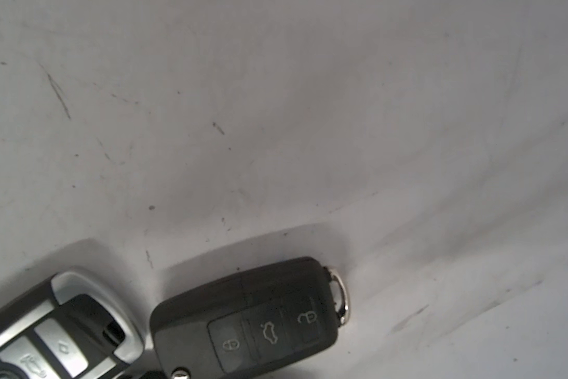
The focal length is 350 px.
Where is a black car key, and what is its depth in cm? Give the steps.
Pixel: (261, 317)
Opposite edges: (234, 274), (268, 371)
Size in the image = √((268 - 234)² + (371 - 274)²) = 103 px
Physical size ≈ 3.4 cm
Depth = focal length × physical size / size in the image = 350 × 3.4 / 103 = 11.6 cm
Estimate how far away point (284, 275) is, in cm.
11.6
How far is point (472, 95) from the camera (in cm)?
12.0
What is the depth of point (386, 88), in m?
0.118
